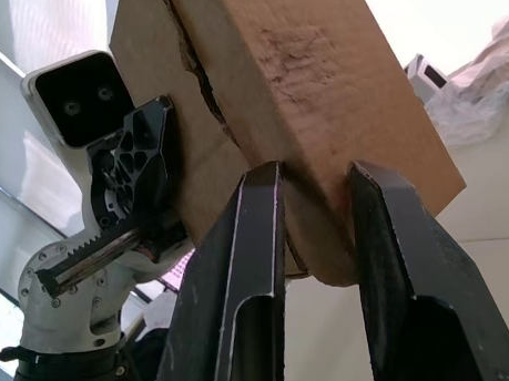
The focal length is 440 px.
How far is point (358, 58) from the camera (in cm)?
12.9
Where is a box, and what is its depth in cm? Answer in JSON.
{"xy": [246, 22], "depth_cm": 10.6}
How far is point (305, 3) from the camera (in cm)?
12.4
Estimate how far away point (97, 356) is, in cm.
27.2
